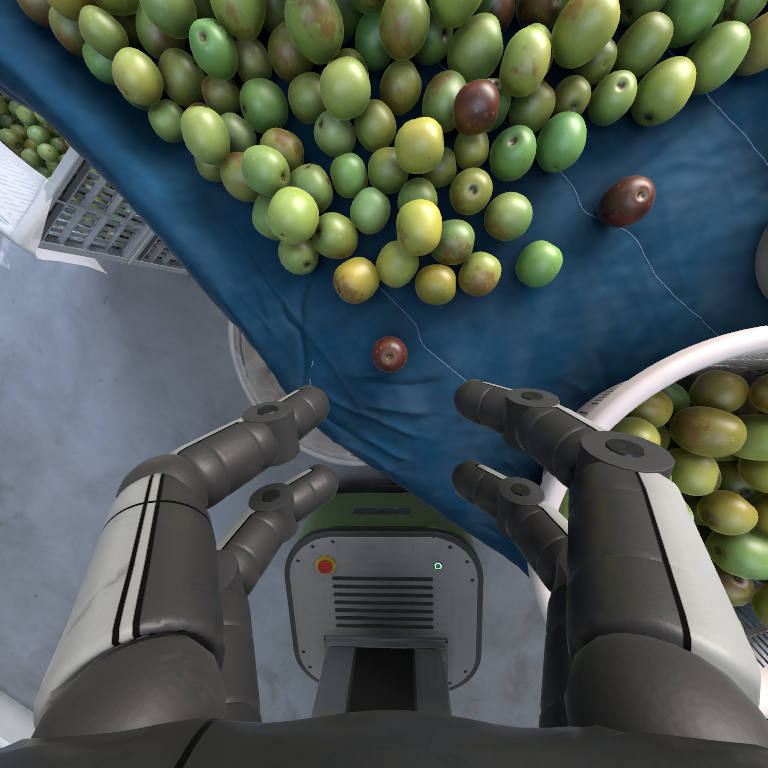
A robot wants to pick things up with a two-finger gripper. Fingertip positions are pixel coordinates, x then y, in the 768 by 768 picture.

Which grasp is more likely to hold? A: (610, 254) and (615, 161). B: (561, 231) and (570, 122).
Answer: A

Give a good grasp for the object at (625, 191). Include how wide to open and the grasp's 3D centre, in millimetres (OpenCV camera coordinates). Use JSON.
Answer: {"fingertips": [[601, 173], [625, 243]], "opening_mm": 53, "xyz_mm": [166, -127, 232]}

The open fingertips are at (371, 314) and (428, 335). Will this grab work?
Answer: No

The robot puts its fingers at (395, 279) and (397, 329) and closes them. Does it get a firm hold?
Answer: No

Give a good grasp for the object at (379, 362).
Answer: [[362, 341], [418, 361]]

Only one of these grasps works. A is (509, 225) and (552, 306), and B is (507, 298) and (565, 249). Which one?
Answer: B

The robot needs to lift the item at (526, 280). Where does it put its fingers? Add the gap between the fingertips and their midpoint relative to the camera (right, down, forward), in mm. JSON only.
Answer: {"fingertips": [[503, 313], [559, 218]], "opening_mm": 77, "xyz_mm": [112, -89, 244]}

